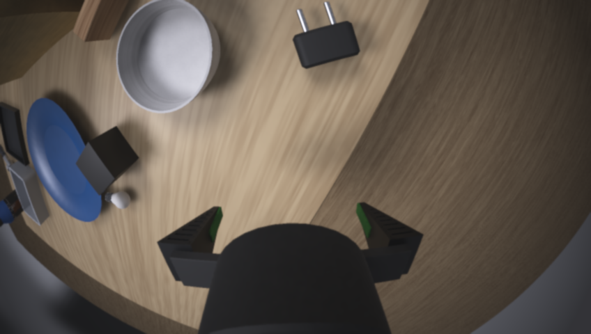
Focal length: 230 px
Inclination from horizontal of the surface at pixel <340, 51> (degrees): 0°
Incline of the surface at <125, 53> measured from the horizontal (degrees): 83°
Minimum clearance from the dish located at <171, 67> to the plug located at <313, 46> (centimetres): 5 cm
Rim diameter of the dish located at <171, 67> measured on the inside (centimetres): 8 cm
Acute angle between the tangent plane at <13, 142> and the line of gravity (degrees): 90°
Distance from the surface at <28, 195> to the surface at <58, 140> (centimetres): 18 cm
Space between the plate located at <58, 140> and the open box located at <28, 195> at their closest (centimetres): 5 cm
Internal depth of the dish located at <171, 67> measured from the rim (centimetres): 2 cm
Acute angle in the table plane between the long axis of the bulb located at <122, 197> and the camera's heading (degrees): 89°
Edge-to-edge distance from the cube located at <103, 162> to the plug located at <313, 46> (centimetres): 18 cm
